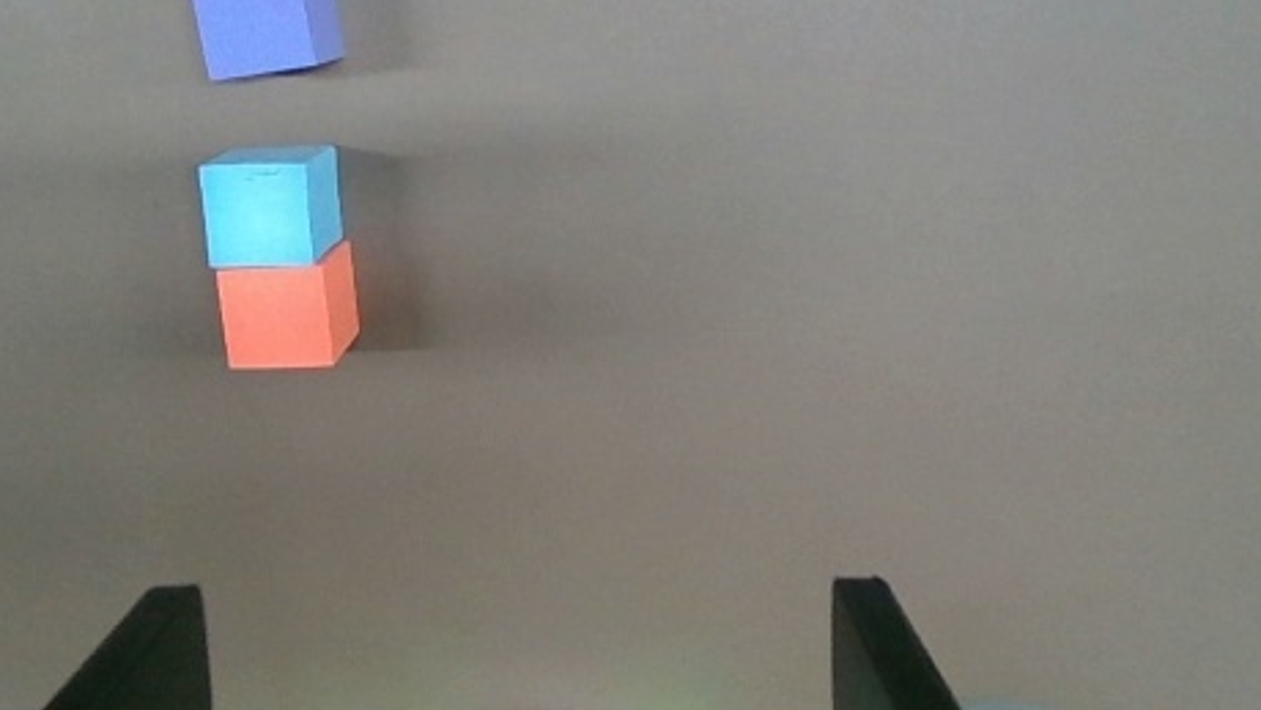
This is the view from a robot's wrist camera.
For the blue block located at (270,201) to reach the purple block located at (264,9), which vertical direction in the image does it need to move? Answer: Up
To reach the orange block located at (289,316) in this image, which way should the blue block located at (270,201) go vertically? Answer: Down
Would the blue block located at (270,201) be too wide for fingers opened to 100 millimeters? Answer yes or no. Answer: No
